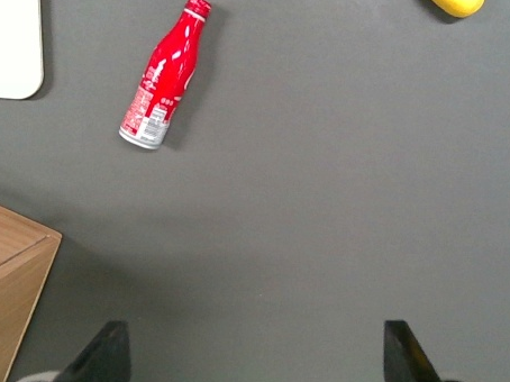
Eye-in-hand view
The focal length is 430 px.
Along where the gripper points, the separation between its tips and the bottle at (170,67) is 15 inches.
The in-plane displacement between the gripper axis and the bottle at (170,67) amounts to 5 inches left and 5 inches up.
